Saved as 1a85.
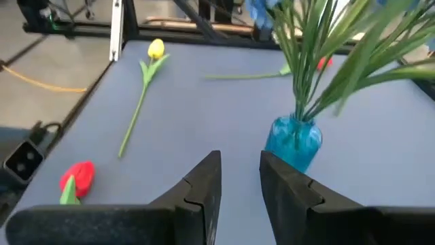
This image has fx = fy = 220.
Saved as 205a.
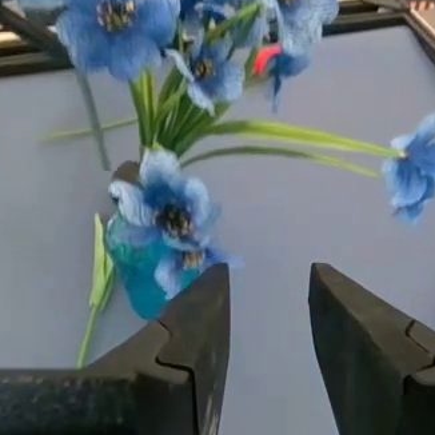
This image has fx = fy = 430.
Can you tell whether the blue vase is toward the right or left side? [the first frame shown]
right
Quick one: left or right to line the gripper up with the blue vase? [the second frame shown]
left
